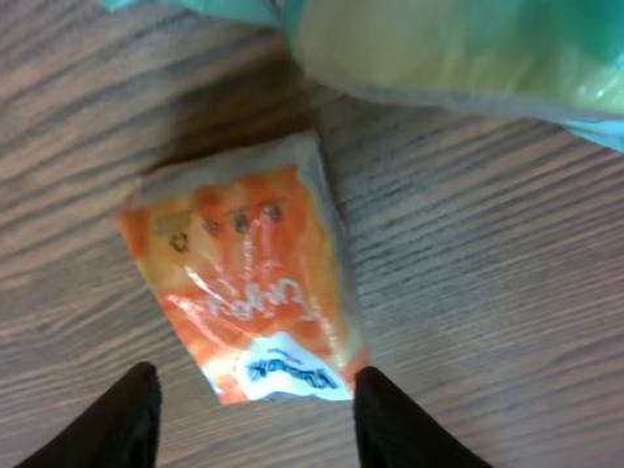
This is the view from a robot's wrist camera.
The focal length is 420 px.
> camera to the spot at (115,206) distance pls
The spot at (115,206) sits about 4.7 inches away.
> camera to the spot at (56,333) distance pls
The spot at (56,333) sits about 5.8 inches away.
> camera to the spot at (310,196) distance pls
The spot at (310,196) sits about 3.6 inches away.
